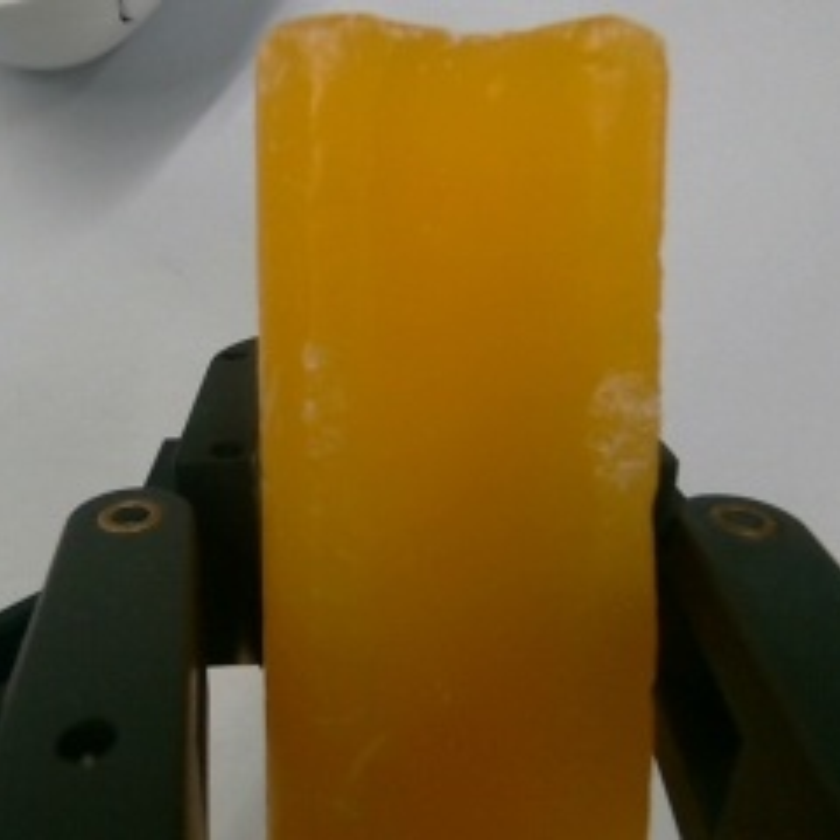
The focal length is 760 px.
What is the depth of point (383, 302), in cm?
6.8
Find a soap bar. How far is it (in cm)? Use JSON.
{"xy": [460, 148], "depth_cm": 6.7}
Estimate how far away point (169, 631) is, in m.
0.062
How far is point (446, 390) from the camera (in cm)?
6.9
